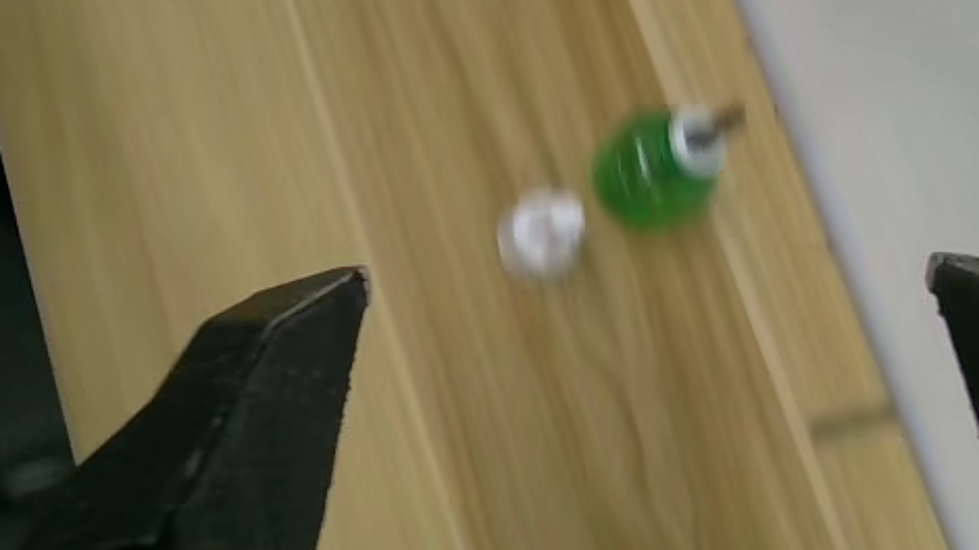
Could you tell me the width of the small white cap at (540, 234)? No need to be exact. 3 cm
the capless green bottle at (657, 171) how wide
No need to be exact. 5 cm
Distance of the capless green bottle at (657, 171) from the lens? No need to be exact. 30 cm
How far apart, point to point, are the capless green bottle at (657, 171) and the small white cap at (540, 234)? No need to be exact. 5 cm
